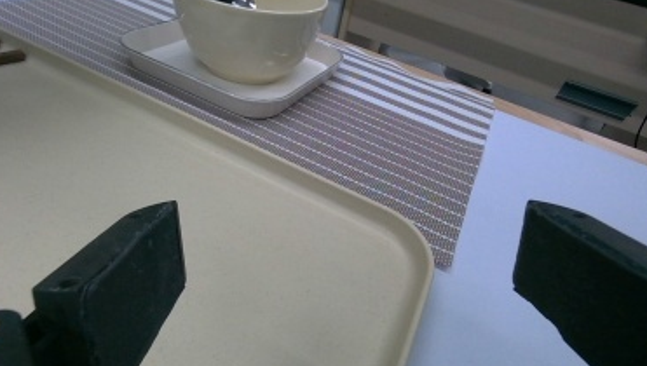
[request] From the surface at [424, 359], how far is the surface at [536, 23]?
[reply] Roughly 132.0cm in a straight line.
[request] Please compute the straight-line distance between the surface at [0, 40] and the surface at [138, 115].
[reply] The distance is about 13.9cm.
[request] Camera-to-surface at [536, 23] range?
[reply] 118.2cm from the camera.
[request] From the camera's point of view, is the surface at [299, 250] more than 12cm away? (yes/no)
[reply] yes
